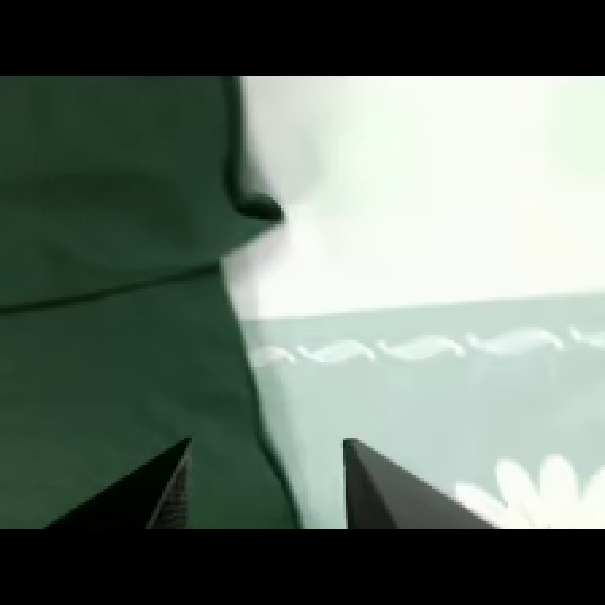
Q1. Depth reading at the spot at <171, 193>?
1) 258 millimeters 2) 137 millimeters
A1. 1) 258 millimeters

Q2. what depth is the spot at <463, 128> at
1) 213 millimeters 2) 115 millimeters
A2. 1) 213 millimeters

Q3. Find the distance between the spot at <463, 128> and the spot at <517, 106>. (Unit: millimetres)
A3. 18 millimeters

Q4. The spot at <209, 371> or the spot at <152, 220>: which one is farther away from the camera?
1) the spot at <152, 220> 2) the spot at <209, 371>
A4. 2) the spot at <209, 371>

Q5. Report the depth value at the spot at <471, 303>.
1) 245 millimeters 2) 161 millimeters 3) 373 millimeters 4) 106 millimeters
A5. 1) 245 millimeters

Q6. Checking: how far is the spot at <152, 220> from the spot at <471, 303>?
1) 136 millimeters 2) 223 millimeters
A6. 1) 136 millimeters

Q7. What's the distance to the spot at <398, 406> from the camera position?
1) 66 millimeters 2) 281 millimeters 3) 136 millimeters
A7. 2) 281 millimeters

